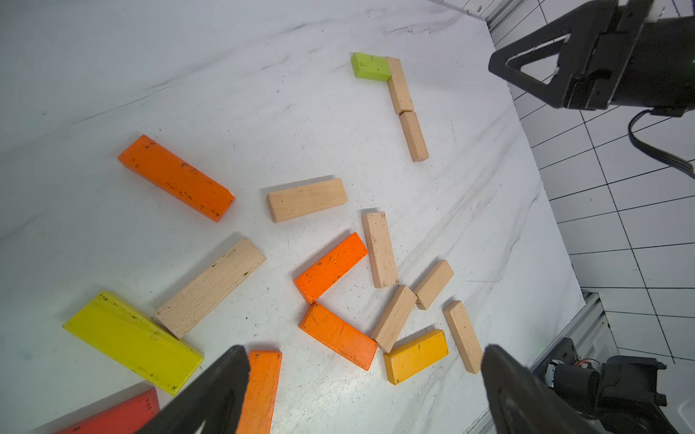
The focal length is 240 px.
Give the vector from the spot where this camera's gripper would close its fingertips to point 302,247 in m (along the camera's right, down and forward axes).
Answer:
(-0.062, -0.018, 0.180)

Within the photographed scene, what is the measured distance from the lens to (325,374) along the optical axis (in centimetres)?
25.7

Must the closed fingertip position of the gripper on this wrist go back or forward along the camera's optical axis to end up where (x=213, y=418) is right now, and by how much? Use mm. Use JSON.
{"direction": "back", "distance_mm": 18}

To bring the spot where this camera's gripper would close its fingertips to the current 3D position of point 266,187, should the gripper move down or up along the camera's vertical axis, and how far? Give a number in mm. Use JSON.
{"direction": "up", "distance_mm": 81}

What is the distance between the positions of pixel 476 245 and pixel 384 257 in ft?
0.664

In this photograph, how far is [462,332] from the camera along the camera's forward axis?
0.343 metres

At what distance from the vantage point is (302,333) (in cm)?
25.5

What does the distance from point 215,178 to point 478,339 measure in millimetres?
411

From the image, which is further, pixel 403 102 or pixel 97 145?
pixel 403 102

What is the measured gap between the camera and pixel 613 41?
0.171 m

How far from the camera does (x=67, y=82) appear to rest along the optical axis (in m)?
0.208

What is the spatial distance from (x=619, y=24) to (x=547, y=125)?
0.550 metres

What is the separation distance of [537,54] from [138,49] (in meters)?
0.394

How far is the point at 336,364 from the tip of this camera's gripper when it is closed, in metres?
0.198

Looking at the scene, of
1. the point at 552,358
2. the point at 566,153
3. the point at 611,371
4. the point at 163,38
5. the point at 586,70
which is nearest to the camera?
the point at 586,70

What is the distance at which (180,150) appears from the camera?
0.237 metres

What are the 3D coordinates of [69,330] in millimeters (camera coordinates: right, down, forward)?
(-201, 74, 170)

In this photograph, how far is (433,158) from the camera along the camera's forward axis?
1.359ft

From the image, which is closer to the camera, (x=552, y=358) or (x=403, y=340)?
(x=403, y=340)

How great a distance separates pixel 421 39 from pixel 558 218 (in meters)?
0.538

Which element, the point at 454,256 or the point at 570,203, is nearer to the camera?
the point at 454,256

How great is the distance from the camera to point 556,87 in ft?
0.656

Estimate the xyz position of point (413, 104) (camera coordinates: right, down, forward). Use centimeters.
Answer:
(9.7, -18.2, 41.9)

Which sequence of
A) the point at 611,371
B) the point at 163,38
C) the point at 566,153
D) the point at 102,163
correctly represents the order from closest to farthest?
1. the point at 102,163
2. the point at 163,38
3. the point at 611,371
4. the point at 566,153

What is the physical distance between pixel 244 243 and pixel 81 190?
0.129m

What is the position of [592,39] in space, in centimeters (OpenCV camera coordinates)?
(17.2, -12.3, 17.9)

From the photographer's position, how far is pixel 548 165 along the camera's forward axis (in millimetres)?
631
